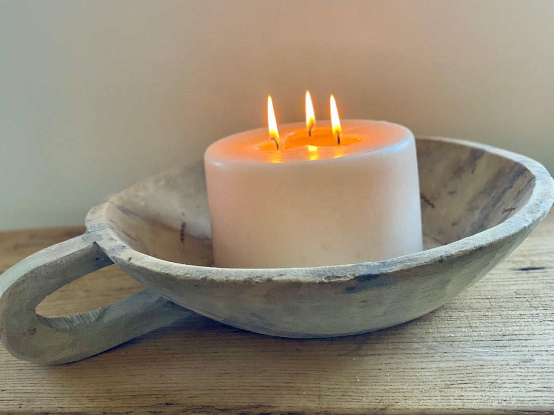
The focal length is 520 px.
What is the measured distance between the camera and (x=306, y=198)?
0.39m

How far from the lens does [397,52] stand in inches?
23.1

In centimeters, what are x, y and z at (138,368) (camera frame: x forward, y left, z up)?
(38, 10, -12)

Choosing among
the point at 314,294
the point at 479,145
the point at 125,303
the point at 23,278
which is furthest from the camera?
the point at 479,145

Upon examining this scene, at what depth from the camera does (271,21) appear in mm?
579

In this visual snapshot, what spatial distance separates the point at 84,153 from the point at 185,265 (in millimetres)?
397

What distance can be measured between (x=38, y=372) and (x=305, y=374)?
0.20 metres

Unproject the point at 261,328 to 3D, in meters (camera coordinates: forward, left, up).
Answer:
(0.35, 0.01, -0.08)

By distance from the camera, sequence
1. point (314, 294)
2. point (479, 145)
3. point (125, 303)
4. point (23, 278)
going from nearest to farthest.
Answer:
point (314, 294) → point (23, 278) → point (125, 303) → point (479, 145)

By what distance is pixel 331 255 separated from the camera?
0.40 m

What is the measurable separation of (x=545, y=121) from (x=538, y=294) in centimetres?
26

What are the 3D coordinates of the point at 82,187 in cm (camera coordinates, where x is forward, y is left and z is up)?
(66, 25, 2)

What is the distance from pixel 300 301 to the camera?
0.29 meters

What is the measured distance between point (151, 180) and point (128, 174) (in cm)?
13

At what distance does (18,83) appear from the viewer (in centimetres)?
61

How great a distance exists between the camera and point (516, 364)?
35 centimetres

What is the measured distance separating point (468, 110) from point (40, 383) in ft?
1.70

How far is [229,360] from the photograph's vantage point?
381 millimetres

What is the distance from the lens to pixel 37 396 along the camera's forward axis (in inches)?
14.4

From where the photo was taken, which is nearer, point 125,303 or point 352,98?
point 125,303

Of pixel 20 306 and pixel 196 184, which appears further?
pixel 196 184

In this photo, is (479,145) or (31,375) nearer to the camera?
(31,375)

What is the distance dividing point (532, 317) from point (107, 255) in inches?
12.7
